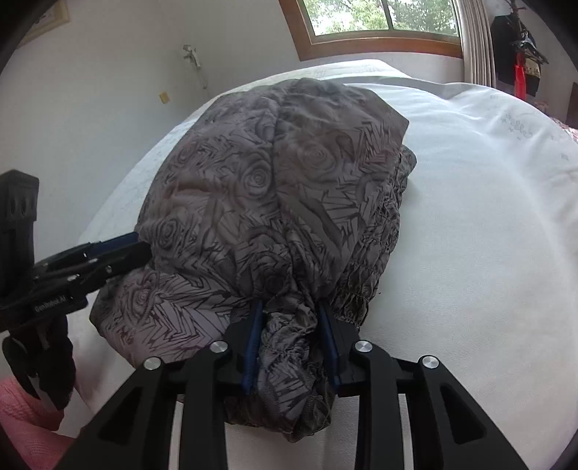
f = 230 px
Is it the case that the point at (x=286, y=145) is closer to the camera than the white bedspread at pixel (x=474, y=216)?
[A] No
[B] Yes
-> B
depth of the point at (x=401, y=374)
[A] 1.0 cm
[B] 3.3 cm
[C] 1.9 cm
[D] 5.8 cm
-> D
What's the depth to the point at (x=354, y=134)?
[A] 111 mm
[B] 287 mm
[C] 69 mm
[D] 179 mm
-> A
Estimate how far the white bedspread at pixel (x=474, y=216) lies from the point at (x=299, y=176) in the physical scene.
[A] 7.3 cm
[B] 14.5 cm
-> B
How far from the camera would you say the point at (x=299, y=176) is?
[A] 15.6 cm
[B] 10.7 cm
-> B
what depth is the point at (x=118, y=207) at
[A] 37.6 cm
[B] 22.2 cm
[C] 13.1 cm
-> A
